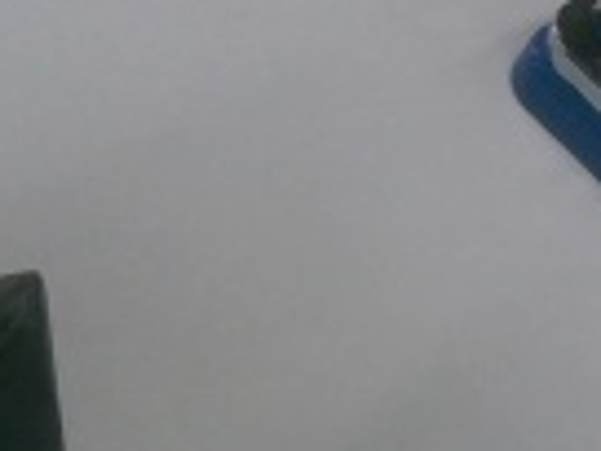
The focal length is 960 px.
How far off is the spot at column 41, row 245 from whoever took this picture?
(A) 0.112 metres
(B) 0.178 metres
(B)

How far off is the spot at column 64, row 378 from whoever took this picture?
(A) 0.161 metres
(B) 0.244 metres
(A)

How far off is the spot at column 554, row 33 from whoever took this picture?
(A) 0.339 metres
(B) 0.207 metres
(B)

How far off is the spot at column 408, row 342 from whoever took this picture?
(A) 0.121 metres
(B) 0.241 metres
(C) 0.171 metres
(C)

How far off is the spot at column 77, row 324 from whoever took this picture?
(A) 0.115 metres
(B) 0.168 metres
(B)

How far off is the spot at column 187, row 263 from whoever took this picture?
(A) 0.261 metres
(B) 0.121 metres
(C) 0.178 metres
(C)

